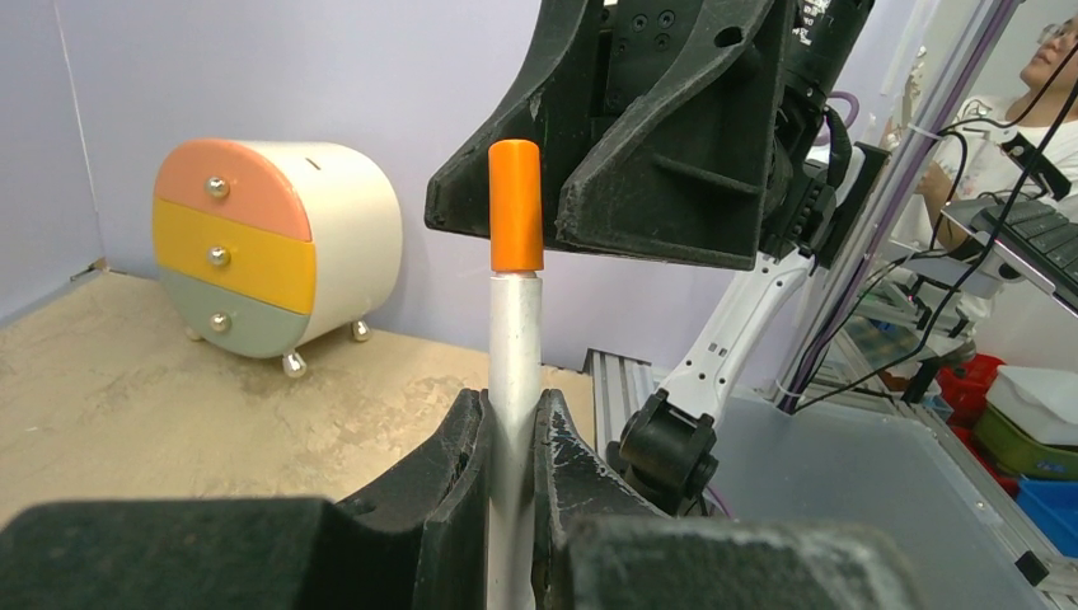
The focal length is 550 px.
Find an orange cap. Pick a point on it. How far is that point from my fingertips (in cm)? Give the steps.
Where the fingertips would meet: at (519, 399), depth ≈ 14.8 cm
Orange cap: at (514, 153), depth ≈ 12.6 cm
Forward = object depth - fingertip depth = 12.6 - 14.8 = -2.2 cm
Right of the fingertips ≈ 0.0 cm
Down from the fingertips ≈ -6.0 cm
Distance = sqrt(forward^2 + right^2 + down^2) = sqrt((-2.2)^2 + 0.0^2 + (-6.0)^2) = 6.4 cm
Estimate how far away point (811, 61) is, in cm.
23.4
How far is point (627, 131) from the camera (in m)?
0.128
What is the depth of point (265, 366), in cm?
66.5
